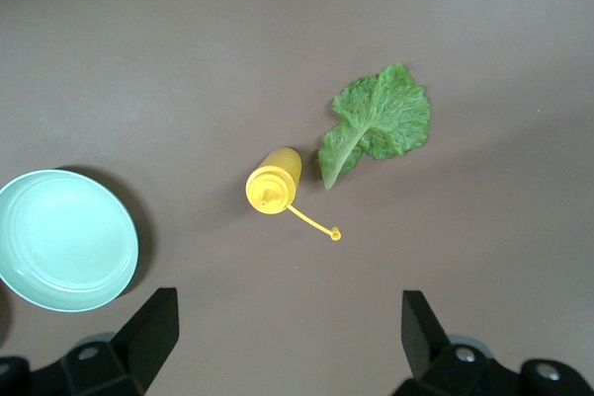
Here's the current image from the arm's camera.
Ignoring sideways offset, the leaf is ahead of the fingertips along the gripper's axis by 0.32m.
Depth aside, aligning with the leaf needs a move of 0.09m to the right and 0.09m up.
